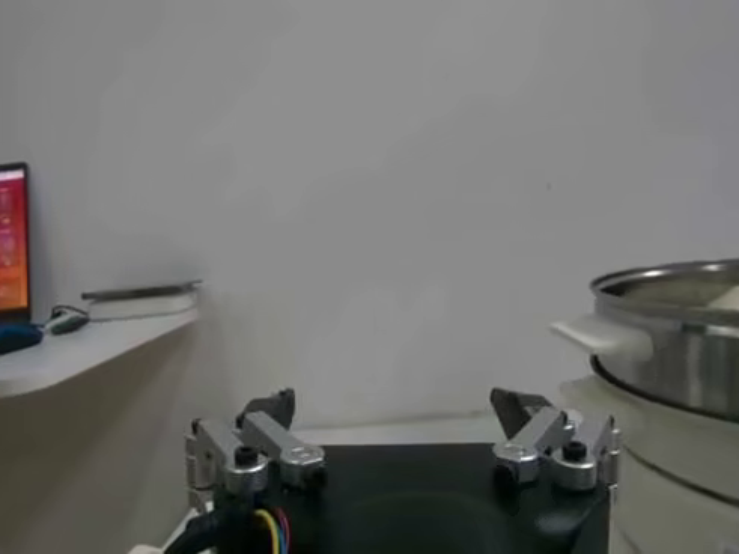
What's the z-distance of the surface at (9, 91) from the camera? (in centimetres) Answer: 72.1 cm.
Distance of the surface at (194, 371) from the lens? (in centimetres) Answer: It's roughly 75.9 cm from the lens.
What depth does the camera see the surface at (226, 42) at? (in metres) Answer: That's 0.695 m.
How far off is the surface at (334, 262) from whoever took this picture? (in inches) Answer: Maybe 28.6 in.
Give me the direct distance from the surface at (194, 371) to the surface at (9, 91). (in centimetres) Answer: The distance is about 49.3 cm.
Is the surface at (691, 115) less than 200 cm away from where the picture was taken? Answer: yes
